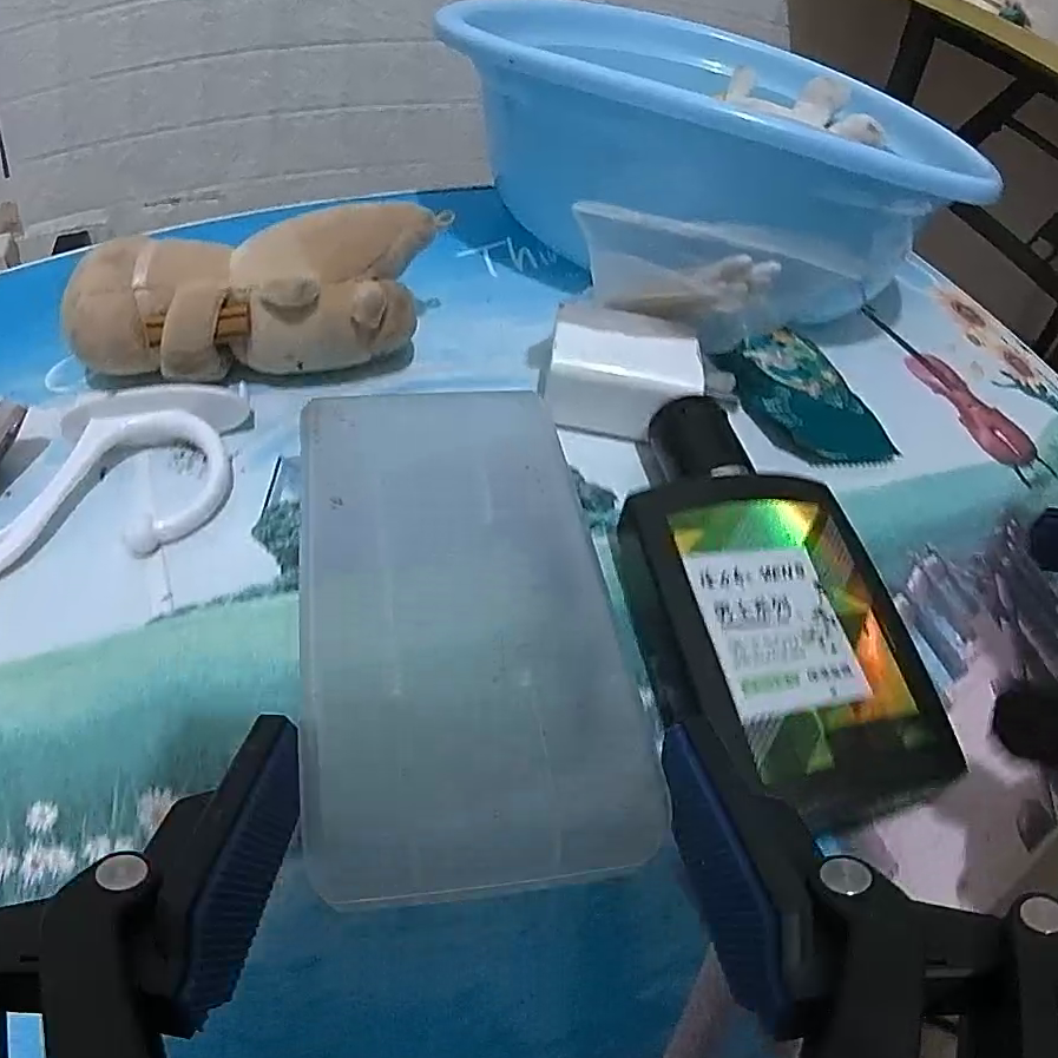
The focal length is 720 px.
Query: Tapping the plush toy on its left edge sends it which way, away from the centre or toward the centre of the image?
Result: toward the centre
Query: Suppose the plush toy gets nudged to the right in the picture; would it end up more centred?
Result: yes
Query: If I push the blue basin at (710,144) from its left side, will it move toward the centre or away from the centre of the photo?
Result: away from the centre
